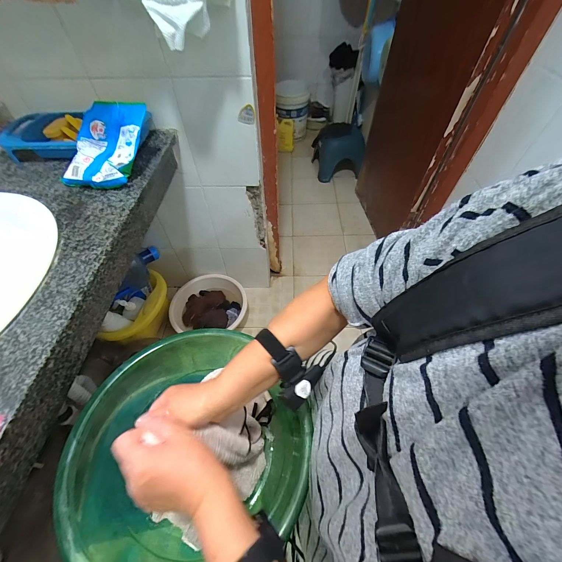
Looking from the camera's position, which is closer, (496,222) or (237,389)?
(496,222)

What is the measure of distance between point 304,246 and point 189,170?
0.818 metres

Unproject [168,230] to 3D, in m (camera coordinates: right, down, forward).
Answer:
(-0.455, -0.203, 1.057)

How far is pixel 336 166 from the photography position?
1.693m

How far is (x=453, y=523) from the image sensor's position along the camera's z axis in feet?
0.502

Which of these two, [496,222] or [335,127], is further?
[335,127]

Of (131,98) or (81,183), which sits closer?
(81,183)

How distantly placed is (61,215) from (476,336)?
683 mm

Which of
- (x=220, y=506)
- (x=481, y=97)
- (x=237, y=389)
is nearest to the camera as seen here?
(x=220, y=506)

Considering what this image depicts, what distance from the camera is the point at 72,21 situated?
21.79 inches

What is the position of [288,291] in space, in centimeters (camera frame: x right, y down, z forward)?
(3.7, 5.4, 134.1)

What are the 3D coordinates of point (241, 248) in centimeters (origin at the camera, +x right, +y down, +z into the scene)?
(-16.8, -13.8, 111.8)

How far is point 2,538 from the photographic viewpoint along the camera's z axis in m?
0.779

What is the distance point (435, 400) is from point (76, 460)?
48.0cm

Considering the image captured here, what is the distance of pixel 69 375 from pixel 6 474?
130 mm

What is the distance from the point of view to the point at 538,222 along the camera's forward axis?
161 mm

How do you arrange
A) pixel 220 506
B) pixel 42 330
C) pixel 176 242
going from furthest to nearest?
pixel 176 242 > pixel 42 330 > pixel 220 506

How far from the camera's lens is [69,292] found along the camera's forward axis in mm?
407

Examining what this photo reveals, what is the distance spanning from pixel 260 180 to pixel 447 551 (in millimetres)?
882

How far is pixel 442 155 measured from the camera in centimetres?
93.1

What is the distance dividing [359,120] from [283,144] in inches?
24.46

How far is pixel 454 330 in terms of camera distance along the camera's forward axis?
18.1cm

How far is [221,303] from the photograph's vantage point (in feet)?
4.115
